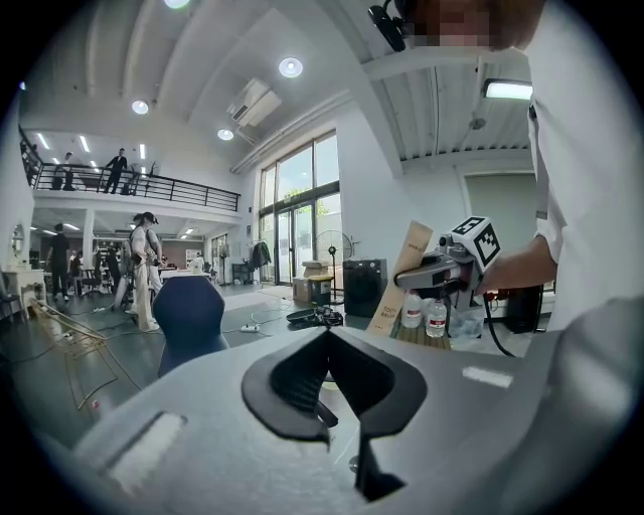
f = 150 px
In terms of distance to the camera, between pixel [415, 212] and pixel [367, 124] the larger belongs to pixel [367, 124].
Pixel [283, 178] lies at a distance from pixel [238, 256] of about 11.4 ft.
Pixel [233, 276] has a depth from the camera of 17.4 ft.
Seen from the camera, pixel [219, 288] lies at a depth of 14.1 ft.
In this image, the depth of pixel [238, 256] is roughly 18.4 ft.
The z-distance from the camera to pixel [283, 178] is 15.8 ft.
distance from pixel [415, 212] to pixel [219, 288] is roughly 18.6 ft
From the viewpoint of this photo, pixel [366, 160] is 9.5 ft away.
